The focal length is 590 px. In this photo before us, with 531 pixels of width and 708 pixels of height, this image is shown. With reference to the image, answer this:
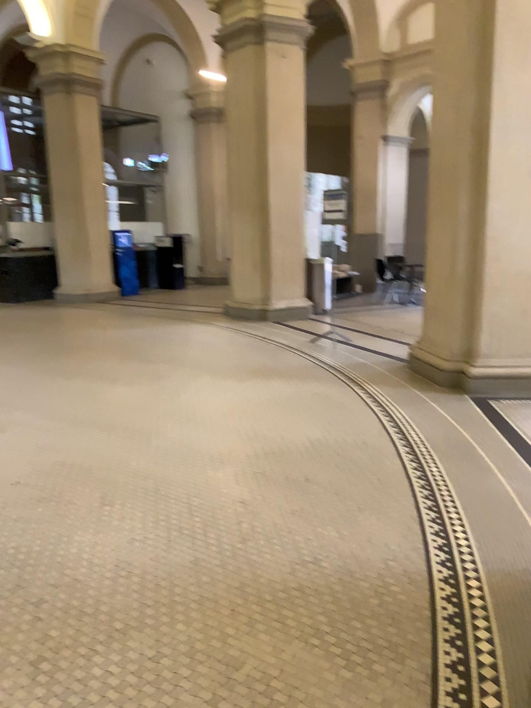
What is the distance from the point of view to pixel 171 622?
2.13 metres

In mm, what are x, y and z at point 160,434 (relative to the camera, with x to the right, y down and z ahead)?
(-725, 562, 4031)

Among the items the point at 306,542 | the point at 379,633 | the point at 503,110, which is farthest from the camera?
the point at 503,110

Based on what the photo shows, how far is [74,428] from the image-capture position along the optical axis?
13.7 feet

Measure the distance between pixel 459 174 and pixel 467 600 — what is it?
12.1 ft

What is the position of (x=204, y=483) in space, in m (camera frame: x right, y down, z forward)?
(-0.34, 0.73, 3.26)

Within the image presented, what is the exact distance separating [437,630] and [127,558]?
1290 millimetres

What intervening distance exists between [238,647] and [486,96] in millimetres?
4298

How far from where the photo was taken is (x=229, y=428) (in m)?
4.12

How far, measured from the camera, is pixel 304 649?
1.98m

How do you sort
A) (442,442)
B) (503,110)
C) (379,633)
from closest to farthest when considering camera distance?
1. (379,633)
2. (442,442)
3. (503,110)

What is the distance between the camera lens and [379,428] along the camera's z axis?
13.4 feet

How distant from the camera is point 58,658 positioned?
77.4 inches

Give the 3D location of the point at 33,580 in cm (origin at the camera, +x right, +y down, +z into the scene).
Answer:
(-94, 93, 239)

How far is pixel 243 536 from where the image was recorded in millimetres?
2709

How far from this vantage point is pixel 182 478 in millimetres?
3336

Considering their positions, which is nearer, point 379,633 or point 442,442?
point 379,633

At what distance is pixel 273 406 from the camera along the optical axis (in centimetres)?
458

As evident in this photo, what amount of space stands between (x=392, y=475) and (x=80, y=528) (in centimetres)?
168

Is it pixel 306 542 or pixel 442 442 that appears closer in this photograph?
pixel 306 542

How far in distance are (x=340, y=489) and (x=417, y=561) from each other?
0.75 meters

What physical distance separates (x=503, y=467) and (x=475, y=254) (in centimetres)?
204
